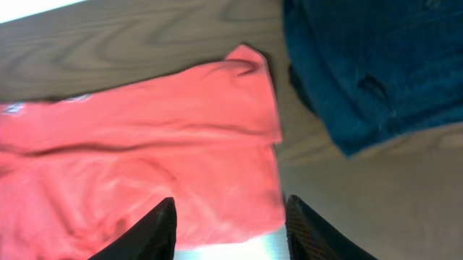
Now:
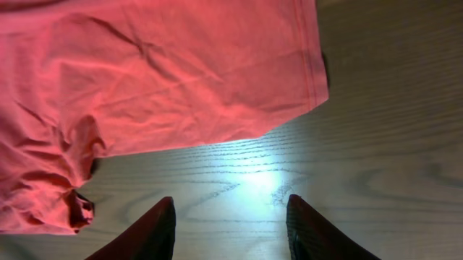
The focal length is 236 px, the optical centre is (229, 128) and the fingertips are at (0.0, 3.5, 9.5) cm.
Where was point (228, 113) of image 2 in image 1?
[221, 225]
